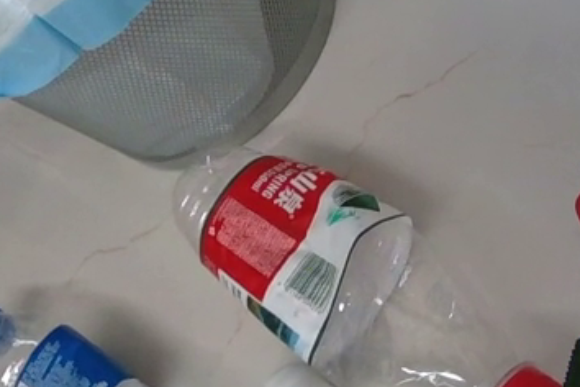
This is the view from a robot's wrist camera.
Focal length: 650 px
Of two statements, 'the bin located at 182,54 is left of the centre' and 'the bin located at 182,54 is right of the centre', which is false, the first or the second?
The second.

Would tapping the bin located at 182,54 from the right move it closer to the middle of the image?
No.

